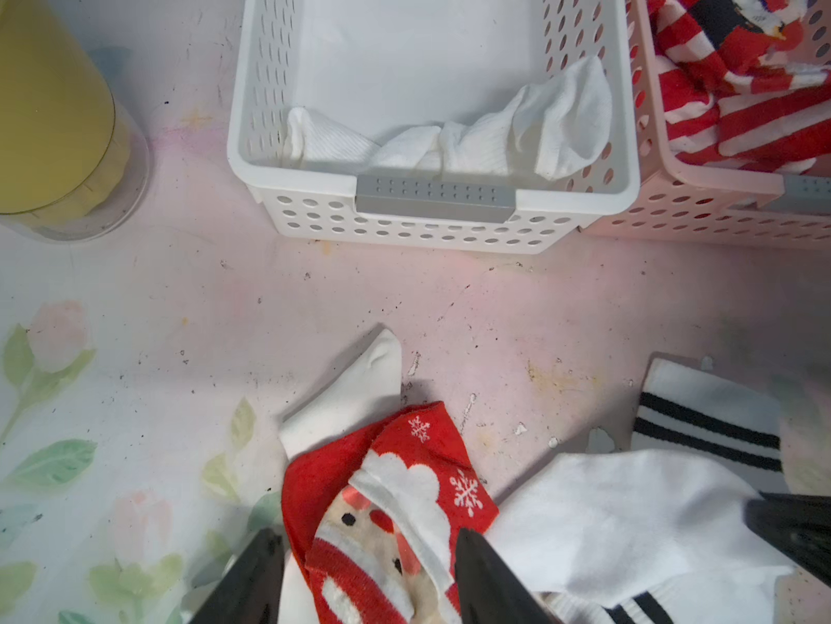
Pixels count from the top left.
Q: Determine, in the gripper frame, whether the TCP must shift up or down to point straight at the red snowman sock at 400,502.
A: Shift down.
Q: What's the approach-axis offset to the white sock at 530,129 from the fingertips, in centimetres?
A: Estimated 19.1 cm.
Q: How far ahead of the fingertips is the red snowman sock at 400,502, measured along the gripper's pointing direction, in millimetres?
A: I'd say 68 mm.
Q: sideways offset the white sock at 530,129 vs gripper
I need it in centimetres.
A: It's 10.3 cm to the right.
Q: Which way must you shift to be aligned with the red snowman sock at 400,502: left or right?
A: I'd say right.
